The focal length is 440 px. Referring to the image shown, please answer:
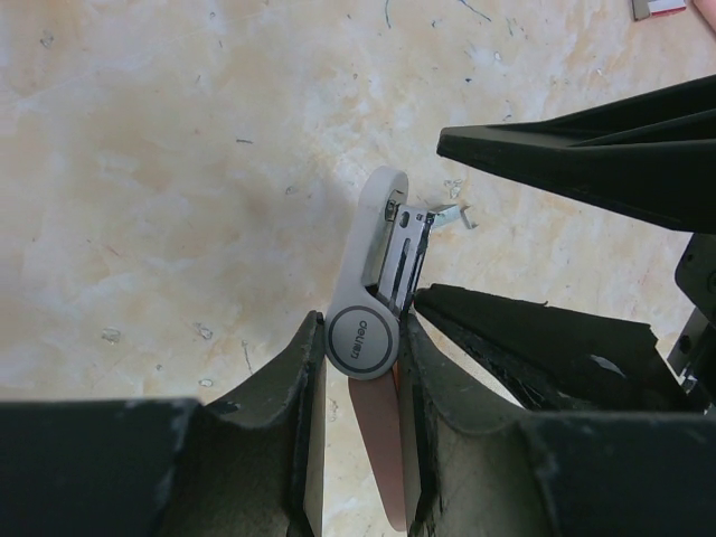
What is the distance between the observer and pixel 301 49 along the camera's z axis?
0.21 meters

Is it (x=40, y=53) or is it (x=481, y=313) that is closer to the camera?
(x=481, y=313)

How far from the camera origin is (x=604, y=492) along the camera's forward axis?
3.0cm

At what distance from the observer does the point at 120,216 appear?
18.7 cm

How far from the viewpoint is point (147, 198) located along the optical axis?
191 mm

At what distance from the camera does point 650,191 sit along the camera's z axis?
8.4 centimetres

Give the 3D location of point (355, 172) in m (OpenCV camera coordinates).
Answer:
(-0.004, -0.050, 0.227)

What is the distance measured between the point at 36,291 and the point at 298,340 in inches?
5.24

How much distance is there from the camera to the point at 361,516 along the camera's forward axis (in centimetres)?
24.9

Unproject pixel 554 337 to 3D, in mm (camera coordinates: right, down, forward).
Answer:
(57, 20, 131)

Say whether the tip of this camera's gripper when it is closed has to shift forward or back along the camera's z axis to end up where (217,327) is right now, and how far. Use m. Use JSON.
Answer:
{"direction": "forward", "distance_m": 0.059}

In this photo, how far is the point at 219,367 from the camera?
21.0cm

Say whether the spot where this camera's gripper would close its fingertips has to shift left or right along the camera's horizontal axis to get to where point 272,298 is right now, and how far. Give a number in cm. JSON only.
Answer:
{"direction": "left", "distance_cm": 4.6}

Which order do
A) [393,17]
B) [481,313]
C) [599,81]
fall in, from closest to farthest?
[481,313] < [393,17] < [599,81]

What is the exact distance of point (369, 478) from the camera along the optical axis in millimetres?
248

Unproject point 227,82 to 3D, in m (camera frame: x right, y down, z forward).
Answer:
(-0.062, -0.086, 0.199)

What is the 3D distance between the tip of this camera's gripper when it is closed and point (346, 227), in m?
0.09

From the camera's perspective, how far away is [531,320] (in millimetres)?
138

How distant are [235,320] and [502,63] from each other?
0.21m

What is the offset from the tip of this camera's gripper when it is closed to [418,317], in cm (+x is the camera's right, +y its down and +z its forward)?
(3.1, 0.8, 10.1)

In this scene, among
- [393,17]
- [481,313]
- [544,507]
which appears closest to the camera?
[544,507]

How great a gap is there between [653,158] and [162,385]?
0.669 feet

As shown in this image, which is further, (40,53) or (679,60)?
(679,60)

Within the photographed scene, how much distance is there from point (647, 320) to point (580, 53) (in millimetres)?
201

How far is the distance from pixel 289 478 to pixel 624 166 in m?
0.09

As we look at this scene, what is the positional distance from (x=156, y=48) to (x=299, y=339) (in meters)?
0.15
